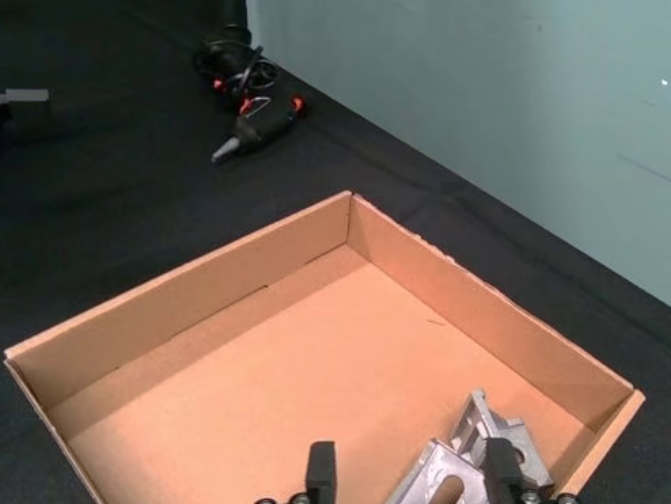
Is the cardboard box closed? No, it's open.
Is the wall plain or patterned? Plain, with a few small marks.
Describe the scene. A shallow, open cardboard box sits on a dark surface beside a pale blue-green wall or panel, with silver metal parts in its near right corner. Black gripper fingers reach in at the bottom edge. A black tool with orange accents and a coiled cord lies in the background.
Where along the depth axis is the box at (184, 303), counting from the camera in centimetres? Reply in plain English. Maybe 28.1 centimeters.
